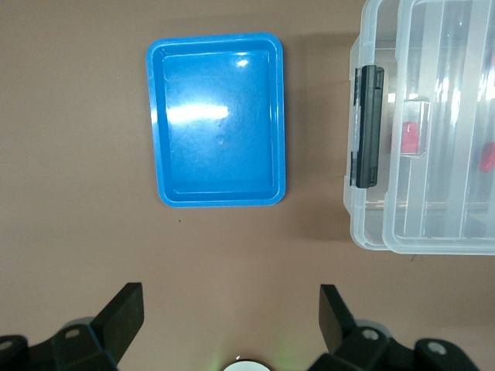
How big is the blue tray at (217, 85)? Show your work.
Real size ≈ 32.8 cm
Opposite edges: (213, 36), (223, 205)
Apparent size = √((223 - 213)² + (205 - 36)²) = 169 px
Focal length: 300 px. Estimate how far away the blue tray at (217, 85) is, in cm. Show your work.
Depth = focal length · real size / apparent size = 300 · 32.8 / 169 = 58.2 cm
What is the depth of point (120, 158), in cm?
64.2
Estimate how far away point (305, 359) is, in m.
0.715
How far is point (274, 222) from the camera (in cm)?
65.3
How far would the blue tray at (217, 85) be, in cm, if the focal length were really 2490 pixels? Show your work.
Depth = focal length · real size / apparent size = 2490 · 32.8 / 169 = 483.3 cm
